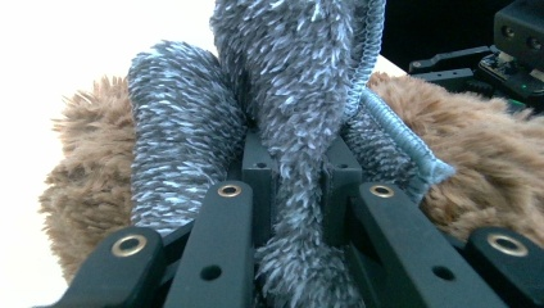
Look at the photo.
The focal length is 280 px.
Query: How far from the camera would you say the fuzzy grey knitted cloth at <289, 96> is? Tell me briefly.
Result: 88 millimetres from the camera.
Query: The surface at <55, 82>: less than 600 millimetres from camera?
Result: yes
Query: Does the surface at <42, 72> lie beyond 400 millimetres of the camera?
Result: no
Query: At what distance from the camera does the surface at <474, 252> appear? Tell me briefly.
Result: I'd estimate 59 millimetres.
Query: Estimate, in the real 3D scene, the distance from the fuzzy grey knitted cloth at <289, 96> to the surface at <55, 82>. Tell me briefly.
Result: Just about 245 millimetres.
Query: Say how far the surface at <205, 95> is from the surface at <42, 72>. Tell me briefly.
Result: Around 227 millimetres.
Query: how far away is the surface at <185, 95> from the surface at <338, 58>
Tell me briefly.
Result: That's roughly 54 millimetres.
